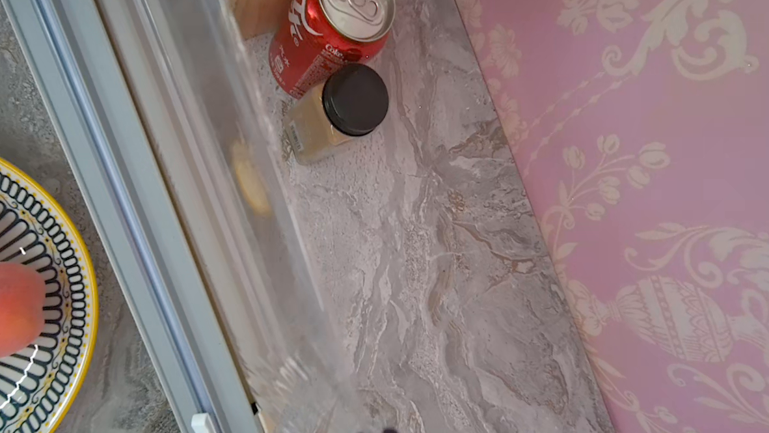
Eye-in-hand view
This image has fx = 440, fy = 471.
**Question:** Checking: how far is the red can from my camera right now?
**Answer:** 274 mm

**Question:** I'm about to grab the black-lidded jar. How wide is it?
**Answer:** 38 mm

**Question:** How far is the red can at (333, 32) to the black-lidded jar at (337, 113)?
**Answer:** 47 mm

